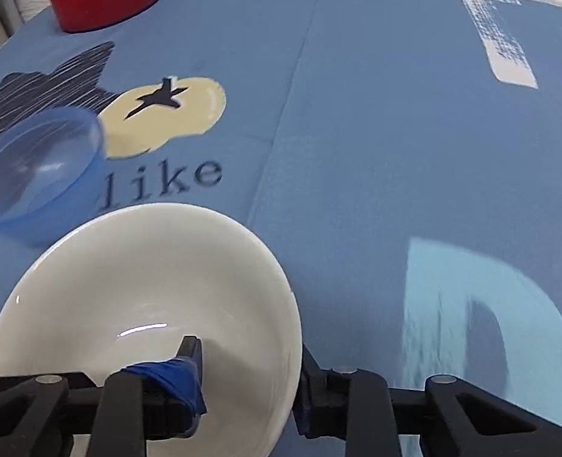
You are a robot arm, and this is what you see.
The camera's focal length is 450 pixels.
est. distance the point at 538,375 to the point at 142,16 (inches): 20
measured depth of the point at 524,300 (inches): 8
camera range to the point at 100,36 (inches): 17
